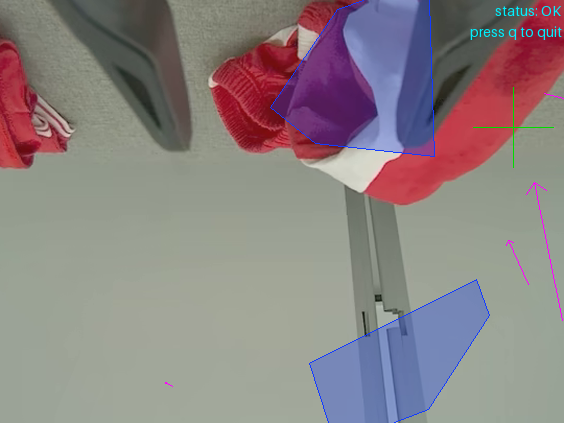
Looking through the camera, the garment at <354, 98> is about 0.254 m away.
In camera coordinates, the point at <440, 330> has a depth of 0.739 m.
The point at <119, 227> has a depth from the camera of 0.767 m.
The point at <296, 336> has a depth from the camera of 0.727 m.
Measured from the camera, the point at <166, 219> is 0.774 m away.
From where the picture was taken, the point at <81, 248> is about 0.753 m away.
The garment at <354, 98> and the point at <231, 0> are 0.097 m apart.
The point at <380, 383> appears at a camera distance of 0.714 m.
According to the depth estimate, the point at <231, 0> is 0.287 m from the camera.
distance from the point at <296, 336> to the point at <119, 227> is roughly 0.299 m
